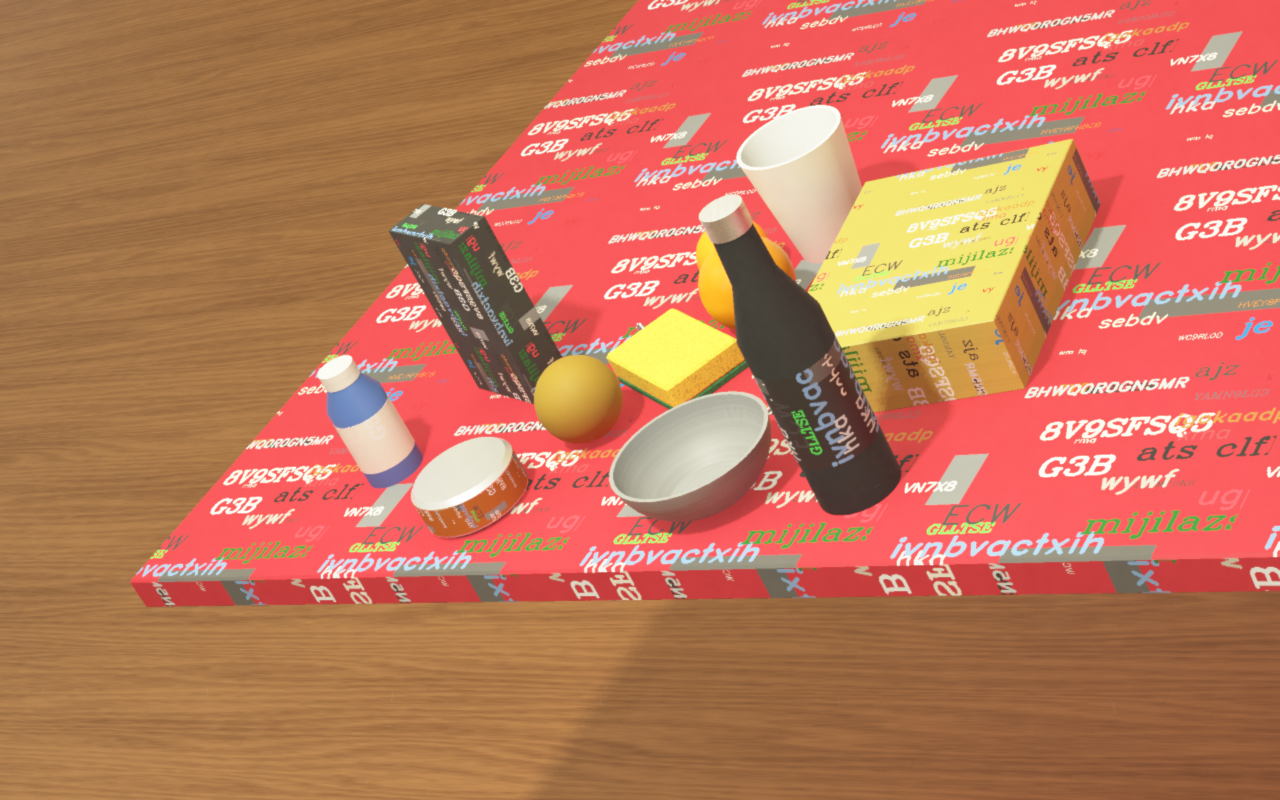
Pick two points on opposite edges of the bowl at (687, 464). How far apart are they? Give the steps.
True span ~ 12.2 cm
Endpoints: (620, 498), (770, 423)
Span in the image = sqrt((770 - 620)**2 + (498 - 423)**2) = 168 px
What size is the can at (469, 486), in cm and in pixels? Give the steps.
True span ~ 8.4 cm
Endpoints: (421, 516), (518, 458)
Span in the image = sqrt((518 - 421)**2 + (516 - 458)**2) = 113 px
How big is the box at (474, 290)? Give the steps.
True span ~ 16.9 cm
Endpoints: (426, 205), (533, 393)
Span in the image = sqrt((533 - 426)**2 + (393 - 205)**2) = 216 px
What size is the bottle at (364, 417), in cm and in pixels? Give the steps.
True span ~ 10.9 cm
Endpoints: (331, 361), (402, 480)
Span in the image = sqrt((402 - 331)**2 + (480 - 361)**2) = 139 px
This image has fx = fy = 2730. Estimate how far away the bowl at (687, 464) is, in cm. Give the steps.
Depth = focal length * true span / span in the image = 2730 * 12.2 / 168 = 198.2 cm
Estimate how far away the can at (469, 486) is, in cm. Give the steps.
Depth = focal length * true span / span in the image = 2730 * 8.4 / 113 = 202.9 cm
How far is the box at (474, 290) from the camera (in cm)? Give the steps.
Depth = focal length * true span / span in the image = 2730 * 16.9 / 216 = 213.6 cm
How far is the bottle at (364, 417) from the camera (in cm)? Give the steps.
Depth = focal length * true span / span in the image = 2730 * 10.9 / 139 = 214.1 cm
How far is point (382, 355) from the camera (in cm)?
234.9
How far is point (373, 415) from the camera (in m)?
2.116
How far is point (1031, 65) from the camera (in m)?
2.253
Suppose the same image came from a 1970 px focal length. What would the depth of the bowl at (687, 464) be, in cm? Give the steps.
Depth = focal length * true span / span in the image = 1970 * 12.2 / 168 = 143.1 cm
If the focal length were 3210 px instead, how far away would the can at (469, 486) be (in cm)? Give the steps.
Depth = focal length * true span / span in the image = 3210 * 8.4 / 113 = 238.6 cm
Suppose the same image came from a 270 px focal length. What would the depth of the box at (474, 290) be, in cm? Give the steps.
Depth = focal length * true span / span in the image = 270 * 16.9 / 216 = 21.1 cm
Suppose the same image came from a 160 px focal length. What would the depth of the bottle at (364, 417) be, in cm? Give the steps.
Depth = focal length * true span / span in the image = 160 * 10.9 / 139 = 12.5 cm
